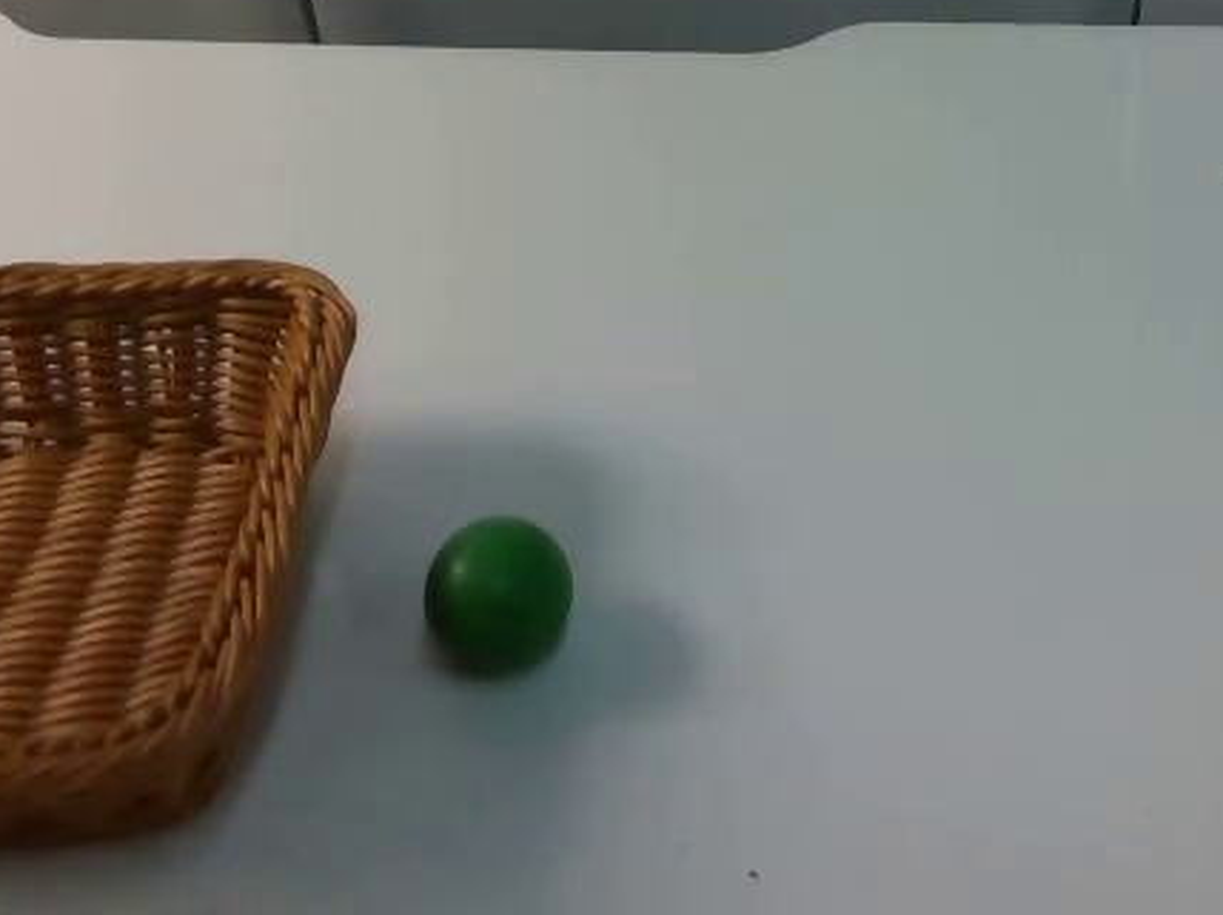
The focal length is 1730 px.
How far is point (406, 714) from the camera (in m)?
0.506
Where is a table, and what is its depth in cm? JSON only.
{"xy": [1027, 346], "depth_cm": 62.2}
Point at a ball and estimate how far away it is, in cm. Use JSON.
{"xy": [500, 591], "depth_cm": 50.1}
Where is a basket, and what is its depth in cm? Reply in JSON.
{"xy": [58, 517], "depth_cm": 55.2}
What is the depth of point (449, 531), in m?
0.562
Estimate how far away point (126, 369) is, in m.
0.568
